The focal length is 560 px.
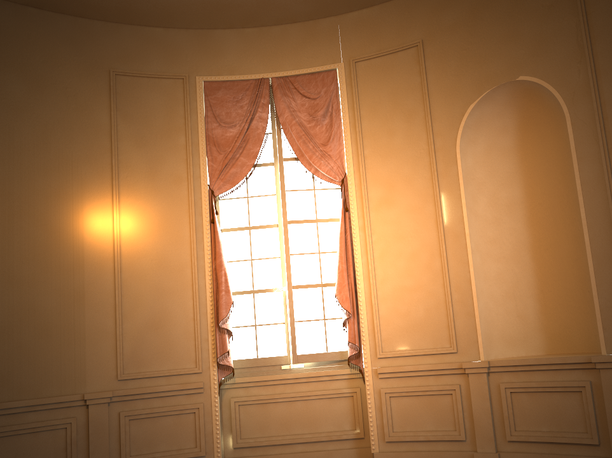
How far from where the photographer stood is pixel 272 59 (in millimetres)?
5621

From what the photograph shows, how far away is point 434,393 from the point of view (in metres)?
4.62

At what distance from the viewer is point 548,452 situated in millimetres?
4083

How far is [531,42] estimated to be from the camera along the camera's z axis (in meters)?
4.54

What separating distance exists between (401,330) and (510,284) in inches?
40.0

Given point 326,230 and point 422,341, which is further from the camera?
point 326,230

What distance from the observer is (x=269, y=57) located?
18.5 feet

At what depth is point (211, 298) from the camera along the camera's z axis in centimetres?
512

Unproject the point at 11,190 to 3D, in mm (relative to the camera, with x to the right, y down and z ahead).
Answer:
(-2404, -307, 4775)

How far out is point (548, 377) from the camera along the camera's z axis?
4150 millimetres

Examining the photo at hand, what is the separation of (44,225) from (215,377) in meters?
1.94

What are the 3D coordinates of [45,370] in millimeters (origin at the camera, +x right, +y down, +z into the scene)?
(-2094, 1144, 4598)

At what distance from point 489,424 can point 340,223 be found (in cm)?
212

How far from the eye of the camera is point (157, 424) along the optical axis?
15.8 feet

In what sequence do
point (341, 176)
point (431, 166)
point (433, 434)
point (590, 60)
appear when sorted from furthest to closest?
point (341, 176), point (431, 166), point (433, 434), point (590, 60)

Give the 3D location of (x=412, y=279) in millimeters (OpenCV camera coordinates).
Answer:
(932, 439, 4876)

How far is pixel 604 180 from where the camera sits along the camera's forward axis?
3998 mm

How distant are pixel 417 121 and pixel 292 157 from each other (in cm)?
125

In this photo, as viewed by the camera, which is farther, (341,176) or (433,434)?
(341,176)

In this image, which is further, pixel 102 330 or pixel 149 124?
pixel 149 124

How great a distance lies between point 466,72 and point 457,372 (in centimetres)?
257

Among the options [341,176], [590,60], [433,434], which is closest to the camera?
[590,60]

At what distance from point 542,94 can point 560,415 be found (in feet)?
8.43
